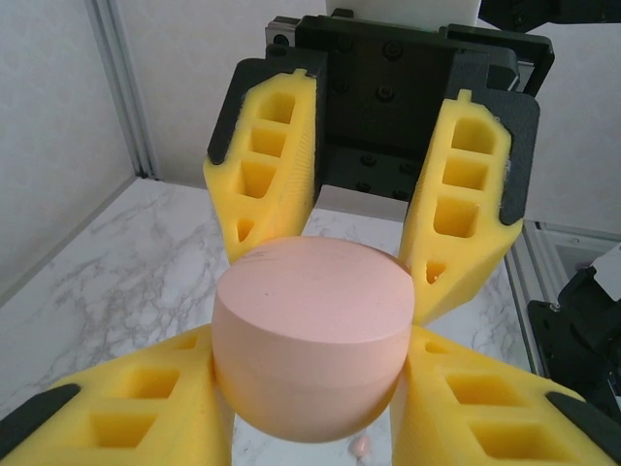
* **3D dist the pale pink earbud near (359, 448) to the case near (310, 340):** 39.7 centimeters
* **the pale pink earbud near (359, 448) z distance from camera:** 39.3 centimeters
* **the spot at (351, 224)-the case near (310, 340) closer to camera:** the case near (310, 340)
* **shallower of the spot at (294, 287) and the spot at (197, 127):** the spot at (294, 287)
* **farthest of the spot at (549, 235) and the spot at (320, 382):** the spot at (549, 235)
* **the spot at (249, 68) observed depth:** 11.3 centimeters
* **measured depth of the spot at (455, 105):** 10.2 centimeters
